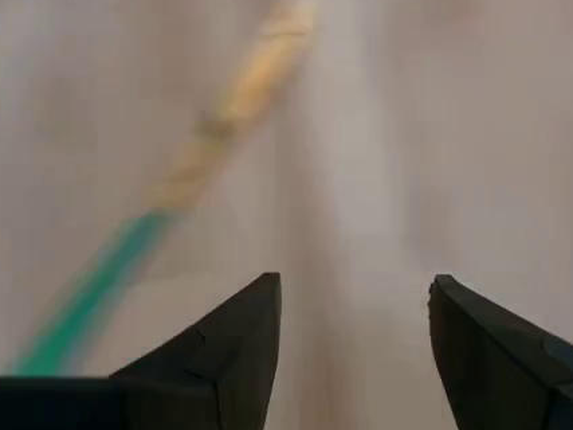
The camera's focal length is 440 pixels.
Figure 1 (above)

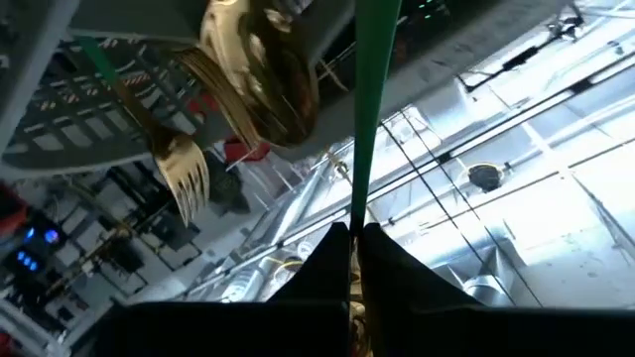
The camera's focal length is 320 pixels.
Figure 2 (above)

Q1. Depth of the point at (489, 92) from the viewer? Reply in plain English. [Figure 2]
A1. The distance from the camera to the point at (489, 92) is 329.3 cm.

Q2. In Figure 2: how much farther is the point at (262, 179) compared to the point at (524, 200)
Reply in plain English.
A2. How much farther the point at (262, 179) is than the point at (524, 200) from the camera: 67.4 cm.

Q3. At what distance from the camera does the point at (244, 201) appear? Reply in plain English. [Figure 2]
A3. Looking through the camera, the point at (244, 201) is about 390.4 cm away.

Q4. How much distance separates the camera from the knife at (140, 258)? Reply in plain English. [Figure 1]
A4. The knife at (140, 258) lies at roughly 19.8 cm from the camera.

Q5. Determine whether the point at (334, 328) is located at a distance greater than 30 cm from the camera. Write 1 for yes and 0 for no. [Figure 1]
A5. 0

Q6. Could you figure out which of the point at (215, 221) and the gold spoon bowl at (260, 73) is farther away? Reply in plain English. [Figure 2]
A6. From the camera's viewpoint, the farther of the point at (215, 221) and the gold spoon bowl at (260, 73) is the point at (215, 221).

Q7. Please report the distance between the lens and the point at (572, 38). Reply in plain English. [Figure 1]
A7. In camera coordinates, the point at (572, 38) has a depth of 19.7 cm.

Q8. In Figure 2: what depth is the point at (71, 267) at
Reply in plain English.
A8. The point at (71, 267) sits 427.6 cm from the camera.

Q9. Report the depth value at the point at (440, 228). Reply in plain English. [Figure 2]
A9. The point at (440, 228) appears at a camera distance of 342.4 cm.

